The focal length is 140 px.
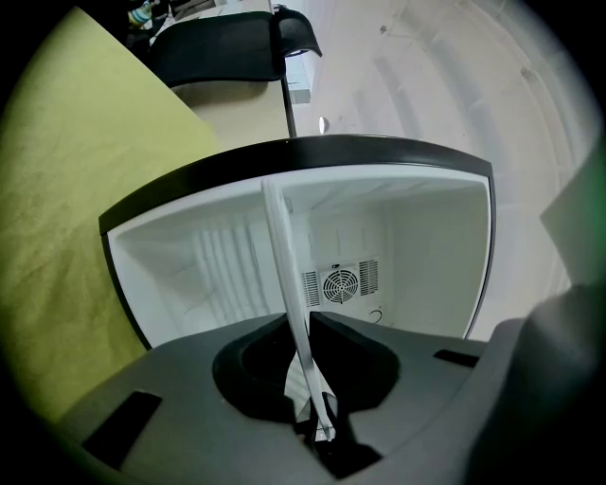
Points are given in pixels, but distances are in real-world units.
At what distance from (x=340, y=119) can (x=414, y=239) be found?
3.903 meters

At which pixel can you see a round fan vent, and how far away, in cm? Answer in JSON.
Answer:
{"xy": [338, 283], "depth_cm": 31.6}

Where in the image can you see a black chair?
(228,46)

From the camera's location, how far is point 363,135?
2.90 inches

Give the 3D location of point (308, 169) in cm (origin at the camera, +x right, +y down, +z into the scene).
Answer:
(0.3, -5.0, 9.3)

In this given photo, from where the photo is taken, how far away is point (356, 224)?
0.303m

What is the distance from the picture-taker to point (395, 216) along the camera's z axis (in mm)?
284

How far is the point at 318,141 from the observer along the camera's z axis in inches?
2.87

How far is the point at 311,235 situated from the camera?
0.300 m

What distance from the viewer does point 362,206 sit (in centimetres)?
29.8

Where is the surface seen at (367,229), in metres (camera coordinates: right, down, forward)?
(0.146, -0.027, 0.306)

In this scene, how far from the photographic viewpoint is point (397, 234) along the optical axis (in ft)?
0.948

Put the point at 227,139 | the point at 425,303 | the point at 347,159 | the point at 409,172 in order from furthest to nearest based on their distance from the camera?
the point at 227,139
the point at 425,303
the point at 409,172
the point at 347,159

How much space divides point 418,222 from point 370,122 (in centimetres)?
354.4

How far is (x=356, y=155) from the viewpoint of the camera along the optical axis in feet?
0.250

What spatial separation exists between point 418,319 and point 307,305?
0.257 meters

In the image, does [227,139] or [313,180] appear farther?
[227,139]

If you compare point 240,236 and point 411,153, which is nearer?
point 411,153

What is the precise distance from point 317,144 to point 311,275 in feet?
0.897
